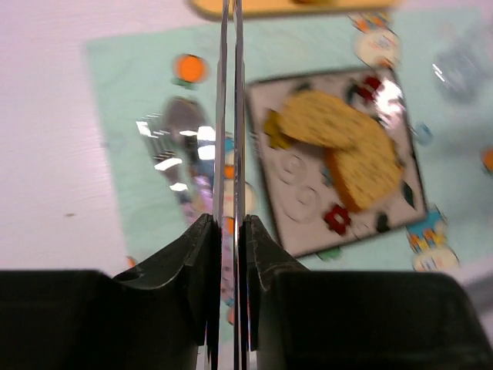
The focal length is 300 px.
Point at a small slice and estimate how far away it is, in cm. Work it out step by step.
Position in the image: (317, 119)
Endpoints: (284, 106), (362, 135)
Size in pixels = √((362 − 284)² + (135 − 106)²) = 83 px
True size ≈ 10.1 cm
Depth = focal length × true size / size in pixels = 300 × 10.1 / 83 = 36.5 cm
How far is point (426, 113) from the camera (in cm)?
42.0
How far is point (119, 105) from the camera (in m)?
0.329
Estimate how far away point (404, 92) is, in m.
0.415
